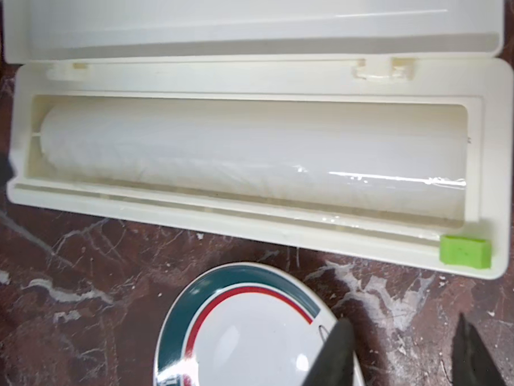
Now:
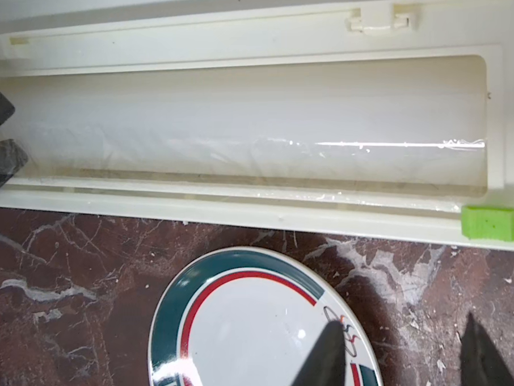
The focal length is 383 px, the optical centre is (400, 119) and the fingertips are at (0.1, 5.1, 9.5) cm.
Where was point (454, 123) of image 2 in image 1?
[439, 162]
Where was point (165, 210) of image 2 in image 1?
[185, 220]
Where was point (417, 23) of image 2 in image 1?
[412, 75]
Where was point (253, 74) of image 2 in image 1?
[272, 108]
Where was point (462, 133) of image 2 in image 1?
[445, 171]
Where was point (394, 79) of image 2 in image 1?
[390, 121]
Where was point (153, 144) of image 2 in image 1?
[181, 162]
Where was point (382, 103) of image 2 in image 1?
[378, 140]
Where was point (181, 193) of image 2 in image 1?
[201, 206]
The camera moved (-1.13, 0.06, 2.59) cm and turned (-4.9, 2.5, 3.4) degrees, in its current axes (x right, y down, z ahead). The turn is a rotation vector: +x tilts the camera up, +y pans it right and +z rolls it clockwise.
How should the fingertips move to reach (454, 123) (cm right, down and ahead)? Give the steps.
Same point in image 1: (439, 162)
Lens distortion: small
Corrected for the turn = (439, 162) rotated by (4.9, -2.5, -3.4) degrees = (423, 127)
Shift in x = 423 - 454 = -31 px
Pixels from centre = 423 - 400 = 23 px
Depth = (focal length · move right - pixels from centre · move ahead) / shift = (383 · (-1.13) - 23 · 2.59) / (-31) = (-432.79 - 59.57) / (-31) = -492.36 / (-31) = 15.9 cm
Right of the camera = (x - centre x) · depth / focal length = (454 - 400) · 15.9 / 383 = 2.2 cm
Down from the camera = (y - centre y) · depth / focal length = (123 - 119) · 15.9 / 383 = 0.2 cm
Offset = (right, down, depth) - fingertips = (2.2, 0.2, 15.9) - (0.1, 5.1, 9.5) = (2.1, -4.9, 6.4) cm
Between the fingers? no
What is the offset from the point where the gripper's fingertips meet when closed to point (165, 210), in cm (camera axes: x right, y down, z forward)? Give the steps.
Same point in image 1: (185, 220)
Lens distortion: small
Corrected for the turn = (185, 220) rotated by (4.9, -2.5, -3.4) degrees = (173, 201)
Shift in y = 201 - 210 = -9 px, too small to triangulate
Estimated depth ≈ 19.7 cm
Right of the camera ≈ -12.1 cm
Down from the camera ≈ 4.4 cm
Offset = (right, down, depth) - fingertips = (-12.1, 4.4, 19.7) - (0.1, 5.1, 9.5) = (-12.2, -0.7, 10.2) cm
Between the fingers? no
